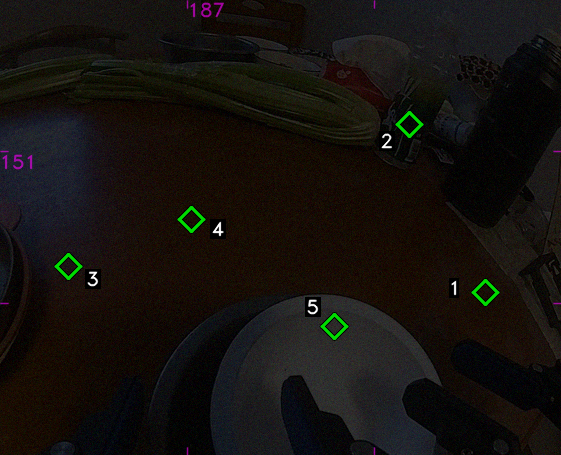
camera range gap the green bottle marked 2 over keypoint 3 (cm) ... 21.6
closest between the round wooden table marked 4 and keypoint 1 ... round wooden table marked 4
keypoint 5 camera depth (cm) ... 15.5
